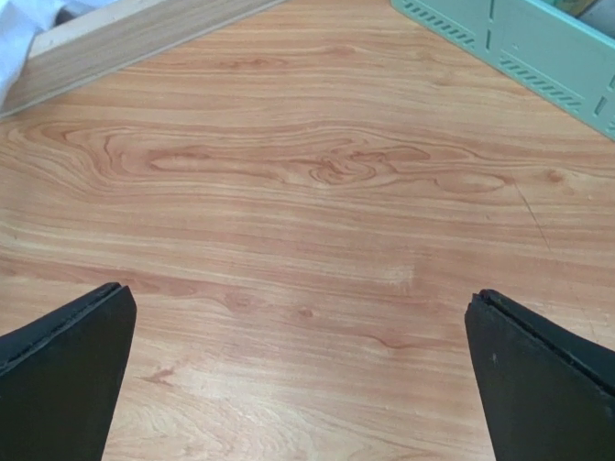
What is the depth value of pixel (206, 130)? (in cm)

approximately 44.5cm

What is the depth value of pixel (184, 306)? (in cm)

approximately 41.7cm

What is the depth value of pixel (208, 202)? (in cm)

approximately 43.1cm

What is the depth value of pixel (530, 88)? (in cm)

approximately 39.4cm

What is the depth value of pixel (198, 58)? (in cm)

approximately 46.1cm

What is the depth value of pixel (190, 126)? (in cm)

approximately 44.9cm

